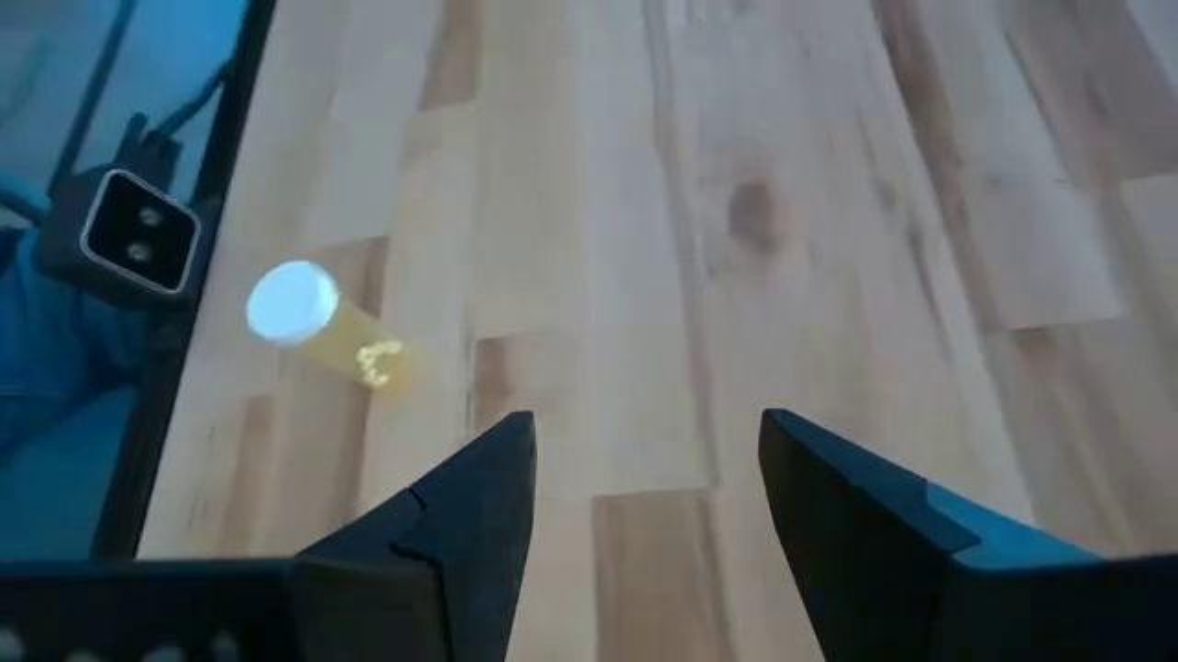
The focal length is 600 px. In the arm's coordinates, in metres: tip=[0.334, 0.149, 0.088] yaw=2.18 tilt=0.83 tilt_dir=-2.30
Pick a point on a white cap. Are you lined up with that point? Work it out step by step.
White cap: pixel (291, 304)
Spot straight below the gripper: (705, 509)
Error right in the image ≈ -0.116 m
Error up in the image ≈ 0.055 m
Image right, in the arm's axes = (cos(yaw), sin(yaw)) = (cos(2.18), sin(2.18)) = (-0.572, 0.820)
Image up, in the arm's axes = (-sin(yaw), cos(yaw)) = (-0.820, -0.572)
Move = error right × image right + error up × image up = -0.116 × (-0.572, 0.820) + 0.055 × (-0.820, -0.572) = (0.021, -0.127) m
New position = tip + move = (0.334, 0.149) + (0.021, -0.127) = (0.355, 0.022) m
Distance to move = √(0.021² + (-0.127)²) = 0.129 m
Lined up (within 0.02 m)? 0.129 ≥ 0.02, so no
